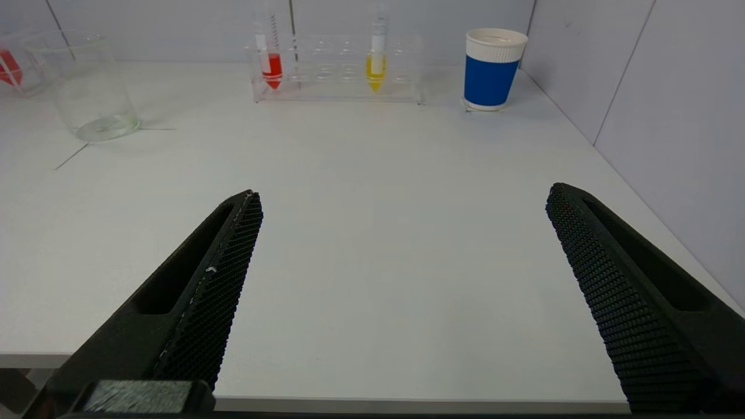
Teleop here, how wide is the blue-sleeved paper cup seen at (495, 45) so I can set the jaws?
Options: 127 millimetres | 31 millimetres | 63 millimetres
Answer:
63 millimetres
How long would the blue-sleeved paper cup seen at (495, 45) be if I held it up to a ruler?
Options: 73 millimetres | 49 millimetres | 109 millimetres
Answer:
109 millimetres
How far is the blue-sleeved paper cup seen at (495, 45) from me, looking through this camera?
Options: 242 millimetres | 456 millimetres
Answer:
456 millimetres
